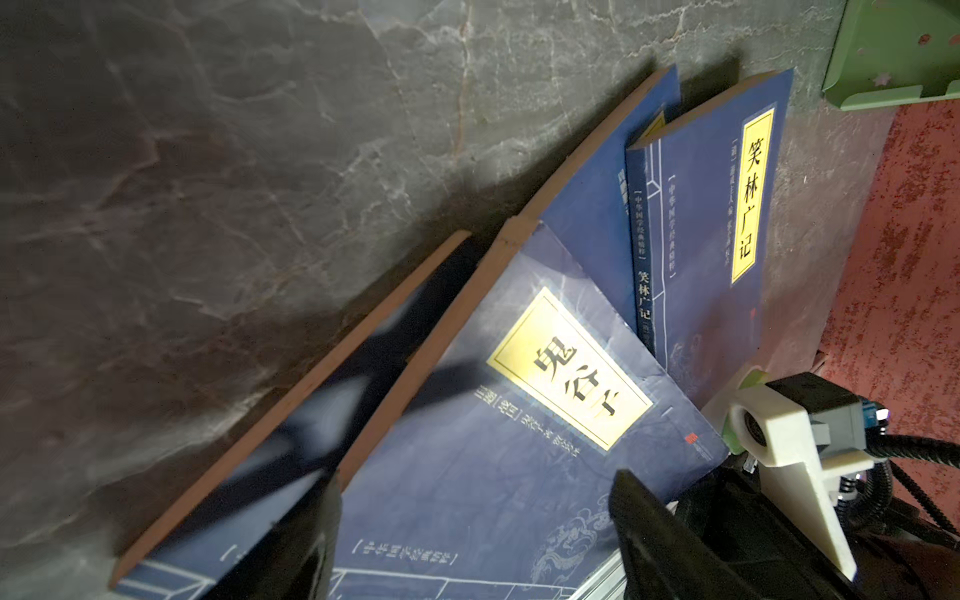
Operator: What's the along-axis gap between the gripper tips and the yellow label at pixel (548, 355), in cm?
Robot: 3.6 centimeters
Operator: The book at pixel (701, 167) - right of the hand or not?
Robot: Yes
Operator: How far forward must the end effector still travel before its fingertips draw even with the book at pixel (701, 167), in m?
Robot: 0.110 meters
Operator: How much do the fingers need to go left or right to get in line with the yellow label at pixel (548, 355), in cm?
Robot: Right 2.5 centimeters
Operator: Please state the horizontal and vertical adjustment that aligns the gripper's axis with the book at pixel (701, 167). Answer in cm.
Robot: Right 10.9 centimeters, up 6.7 centimeters
